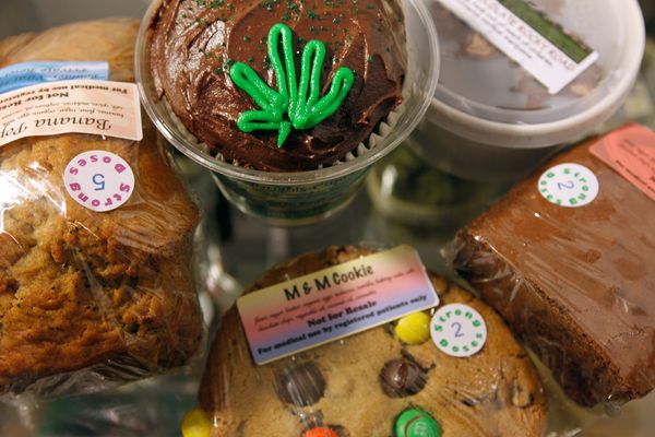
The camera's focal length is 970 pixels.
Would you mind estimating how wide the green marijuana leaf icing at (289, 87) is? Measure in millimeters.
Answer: Close to 36 mm.
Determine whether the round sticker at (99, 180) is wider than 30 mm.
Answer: No.
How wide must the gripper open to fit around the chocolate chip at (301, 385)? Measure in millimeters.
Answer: Probably around 15 mm.
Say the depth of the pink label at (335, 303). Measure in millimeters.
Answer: 318 mm or so.
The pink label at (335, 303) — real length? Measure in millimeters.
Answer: around 61 mm
